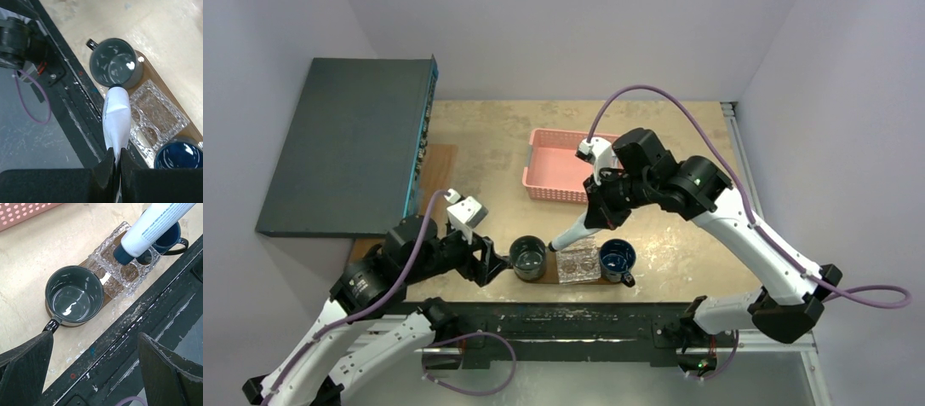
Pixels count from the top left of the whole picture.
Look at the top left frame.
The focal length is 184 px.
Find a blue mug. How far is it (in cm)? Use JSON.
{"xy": [181, 157], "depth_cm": 30.9}
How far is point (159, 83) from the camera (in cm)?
39.6
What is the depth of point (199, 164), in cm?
29.4
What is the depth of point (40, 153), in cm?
51.4
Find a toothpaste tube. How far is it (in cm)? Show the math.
Position in the image: (116, 112)
Edge pixels: (102, 125), (130, 125)
Span in the image = 130 - 102 = 28 px
Actual span: about 2.6 cm
Distance from the camera = focal length * actual span / span in the image = 184 * 2.6 / 28 = 17.1 cm
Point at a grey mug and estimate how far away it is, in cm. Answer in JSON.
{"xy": [116, 63], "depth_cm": 35.6}
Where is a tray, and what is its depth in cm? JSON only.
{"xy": [150, 69], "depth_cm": 40.0}
